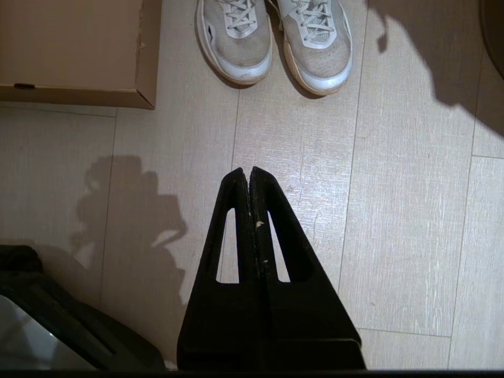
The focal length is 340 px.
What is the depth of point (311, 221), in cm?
58.1
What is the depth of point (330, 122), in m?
0.577
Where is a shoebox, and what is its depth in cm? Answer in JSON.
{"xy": [58, 51], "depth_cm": 57.5}
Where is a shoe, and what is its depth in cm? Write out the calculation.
Location: (233, 27)
Edge pixels: (200, 42), (272, 42)
Size in the image = 272 - 200 = 72 px
Actual size: about 11.7 cm
Distance = focal length * actual size / size in the image = 340 * 11.7 / 72 = 55.2 cm
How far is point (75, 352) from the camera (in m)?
0.347
